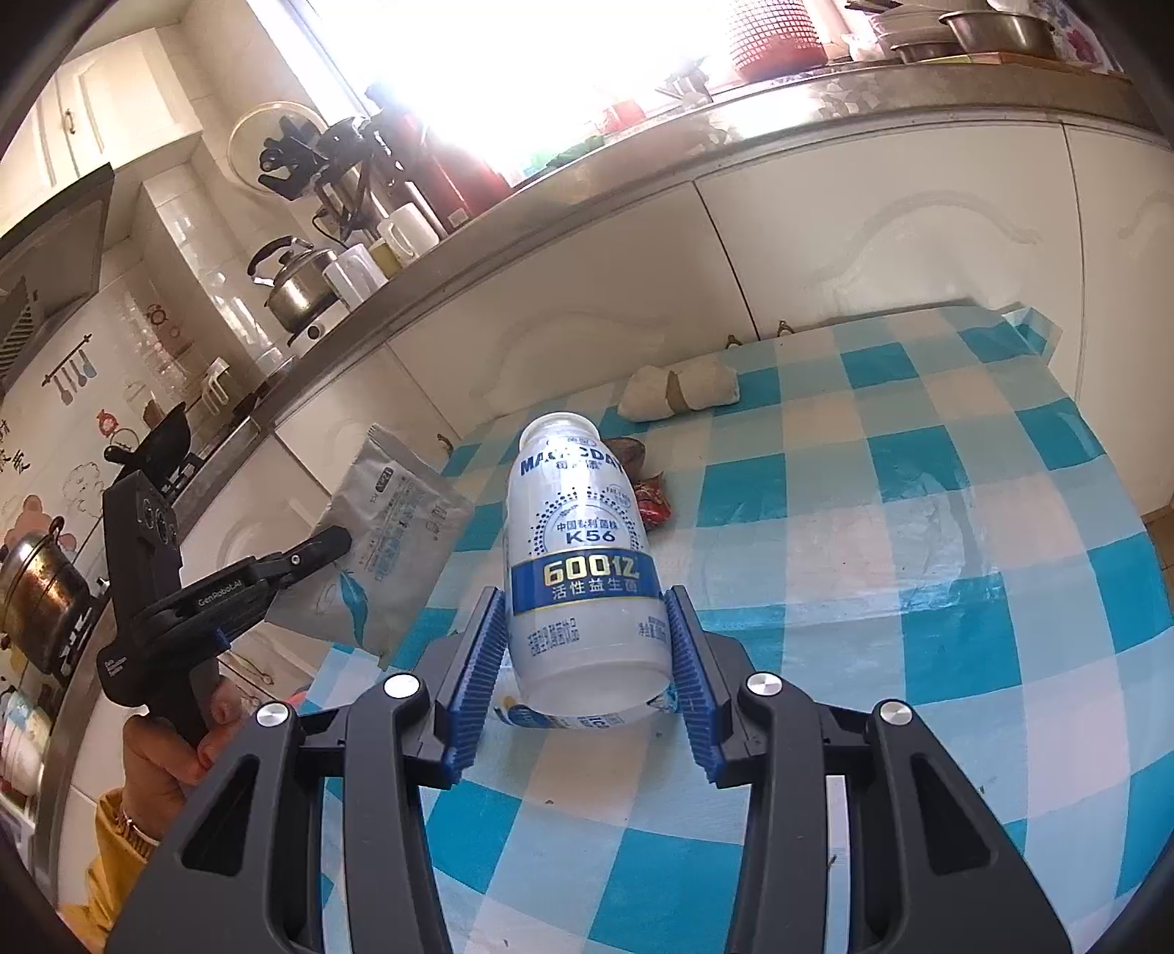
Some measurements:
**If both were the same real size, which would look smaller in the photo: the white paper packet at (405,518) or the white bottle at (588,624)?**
the white paper packet

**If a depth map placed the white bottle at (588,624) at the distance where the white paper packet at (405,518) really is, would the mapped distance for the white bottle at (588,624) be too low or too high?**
too high

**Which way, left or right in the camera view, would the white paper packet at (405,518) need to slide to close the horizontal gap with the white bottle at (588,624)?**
right

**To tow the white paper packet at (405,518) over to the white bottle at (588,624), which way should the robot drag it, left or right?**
right

